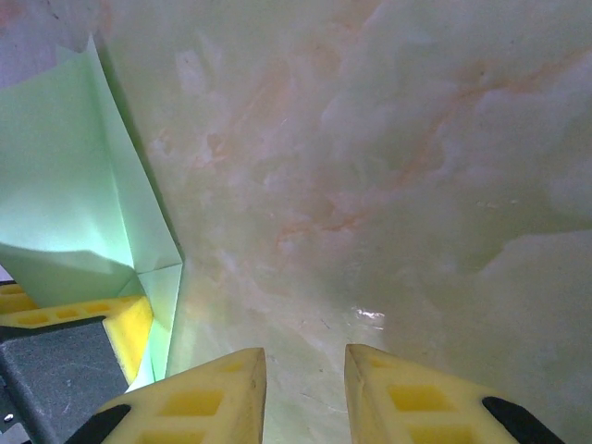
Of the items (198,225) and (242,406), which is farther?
(198,225)

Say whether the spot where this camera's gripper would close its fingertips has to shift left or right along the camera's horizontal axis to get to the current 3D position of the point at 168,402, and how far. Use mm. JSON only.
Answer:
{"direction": "left", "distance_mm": 26}

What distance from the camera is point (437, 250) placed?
0.267 feet

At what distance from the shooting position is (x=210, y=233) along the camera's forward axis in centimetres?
13.6

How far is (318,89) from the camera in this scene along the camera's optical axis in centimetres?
9.0

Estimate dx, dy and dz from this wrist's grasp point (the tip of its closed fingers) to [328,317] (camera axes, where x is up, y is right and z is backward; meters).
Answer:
(0.008, 0.007, -0.016)

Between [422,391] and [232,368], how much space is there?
40 mm

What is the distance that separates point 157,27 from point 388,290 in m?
0.115

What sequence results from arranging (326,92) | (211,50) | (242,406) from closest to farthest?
(242,406), (326,92), (211,50)

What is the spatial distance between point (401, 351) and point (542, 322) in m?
0.035

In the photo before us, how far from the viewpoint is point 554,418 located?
2.96 inches

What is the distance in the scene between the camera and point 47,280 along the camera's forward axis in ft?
0.543

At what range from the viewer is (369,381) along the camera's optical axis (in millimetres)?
70

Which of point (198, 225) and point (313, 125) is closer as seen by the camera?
point (313, 125)

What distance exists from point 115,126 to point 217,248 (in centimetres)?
7.8

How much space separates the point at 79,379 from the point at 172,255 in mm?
59

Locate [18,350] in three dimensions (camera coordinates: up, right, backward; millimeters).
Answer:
(-44, -98, -124)

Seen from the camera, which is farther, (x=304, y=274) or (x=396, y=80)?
(x=304, y=274)

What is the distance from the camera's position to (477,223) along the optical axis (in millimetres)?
74

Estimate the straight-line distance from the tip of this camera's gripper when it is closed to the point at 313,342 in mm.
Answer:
24

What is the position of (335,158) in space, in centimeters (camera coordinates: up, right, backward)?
(1.6, 0.9, -9.2)

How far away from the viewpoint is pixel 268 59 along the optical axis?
0.097 meters

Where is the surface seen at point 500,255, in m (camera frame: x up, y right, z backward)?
(-0.007, 0.041, -0.073)

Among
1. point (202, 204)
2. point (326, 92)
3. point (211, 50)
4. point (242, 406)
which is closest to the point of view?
point (242, 406)

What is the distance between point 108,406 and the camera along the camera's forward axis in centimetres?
6.5

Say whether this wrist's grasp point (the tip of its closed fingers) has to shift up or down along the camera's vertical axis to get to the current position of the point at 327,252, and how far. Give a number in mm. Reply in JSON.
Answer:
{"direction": "up", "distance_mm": 28}

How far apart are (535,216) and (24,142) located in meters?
0.199
